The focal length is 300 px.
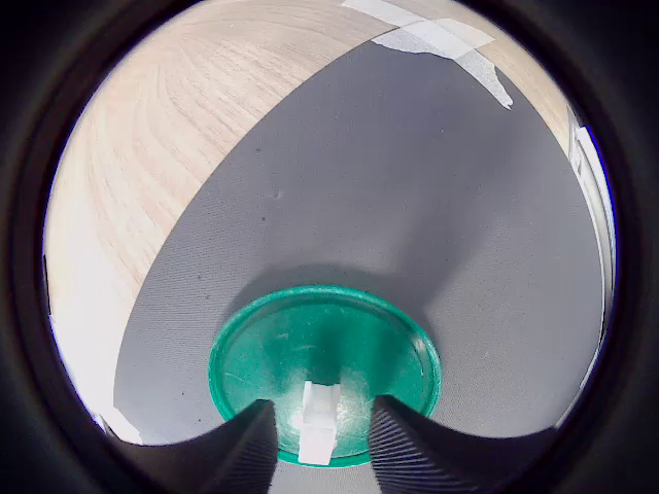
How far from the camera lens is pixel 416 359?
0.298ft

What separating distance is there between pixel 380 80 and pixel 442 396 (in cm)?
12.6

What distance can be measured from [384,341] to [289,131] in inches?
3.03

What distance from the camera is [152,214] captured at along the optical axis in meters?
0.09

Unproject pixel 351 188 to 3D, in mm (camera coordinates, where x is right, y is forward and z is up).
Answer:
(6, 91, 21)

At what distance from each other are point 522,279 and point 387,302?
0.06 m

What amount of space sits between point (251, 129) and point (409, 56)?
7.4 cm

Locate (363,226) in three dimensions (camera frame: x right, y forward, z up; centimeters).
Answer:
(1.0, 9.1, 0.9)

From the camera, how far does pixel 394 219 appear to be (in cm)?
9.1

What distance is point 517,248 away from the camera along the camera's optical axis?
8.9 cm

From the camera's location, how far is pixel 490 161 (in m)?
0.09

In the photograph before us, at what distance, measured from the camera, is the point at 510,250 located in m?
0.09

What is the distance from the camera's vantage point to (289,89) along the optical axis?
0.09 metres

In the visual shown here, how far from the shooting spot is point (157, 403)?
10.0 centimetres

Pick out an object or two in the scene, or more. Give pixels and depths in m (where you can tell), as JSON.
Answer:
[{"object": "green lid", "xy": [324, 369], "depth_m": 0.093}, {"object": "white terminal", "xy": [317, 421]}]
